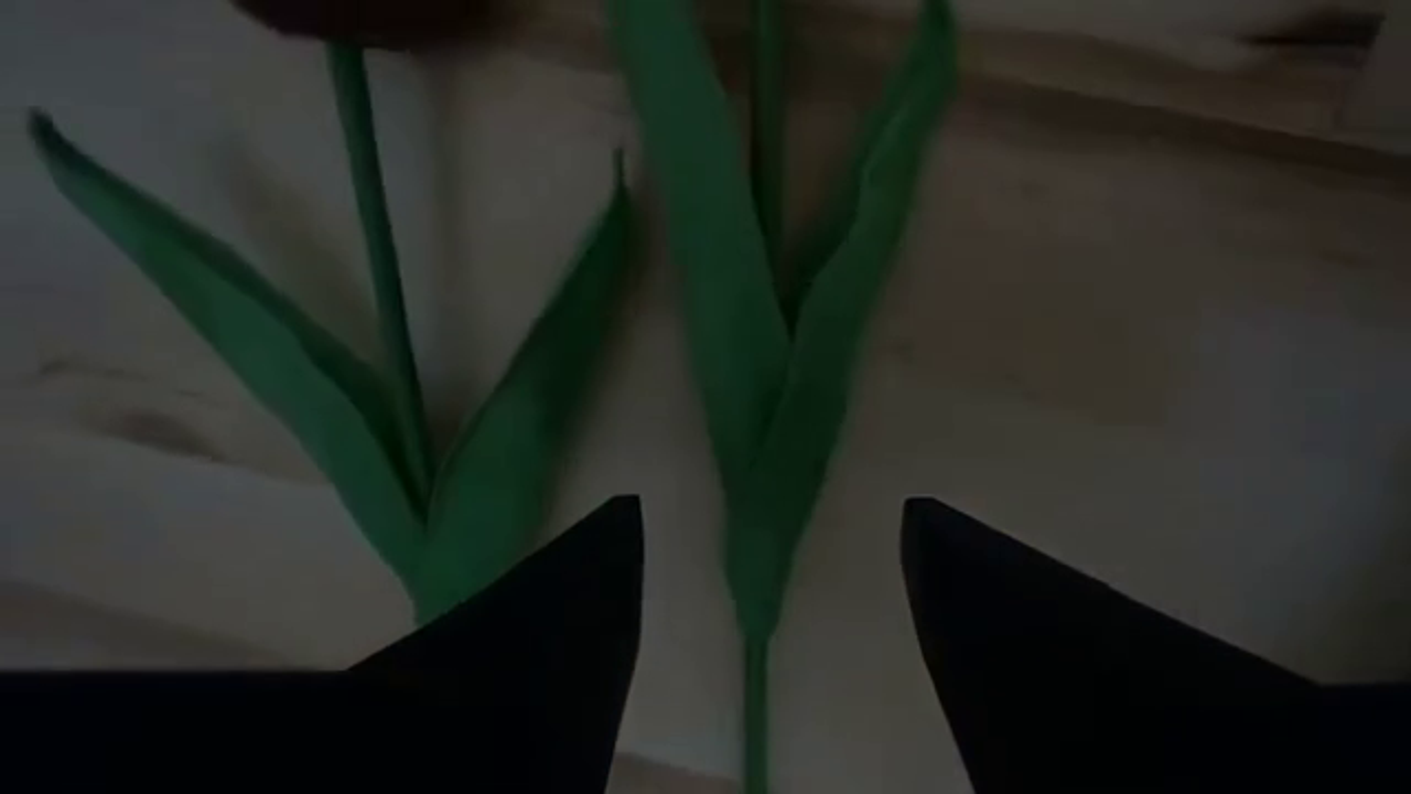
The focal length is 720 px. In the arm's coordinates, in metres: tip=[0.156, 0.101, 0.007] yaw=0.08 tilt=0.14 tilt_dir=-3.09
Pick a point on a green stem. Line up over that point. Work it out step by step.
Green stem: pixel (345, 56)
Spot straight below the gripper: (784, 489)
Gap right in the picture ≈ -0.066 m
Gap up in the picture ≈ 0.065 m
Picture right, in the arm's axes = (cos(yaw), sin(yaw)) = (cos(0.08), sin(0.08)) = (0.997, 0.080)
Picture up, in the arm's axes = (-sin(yaw), cos(yaw)) = (-0.080, 0.997)
Move = gap right * picture right + gap up * picture up = -0.066 * (0.997, 0.080) + 0.065 * (-0.080, 0.997) = (-0.071, 0.060) m
Target = tip + move = (0.156, 0.101) + (-0.071, 0.060) = (0.085, 0.161) m
Length of the move = sqrt((-0.071)^2 + 0.060^2) = 0.093 m
Lined up before the move (within 0.02 m)? 0.093 >= 0.02, so no
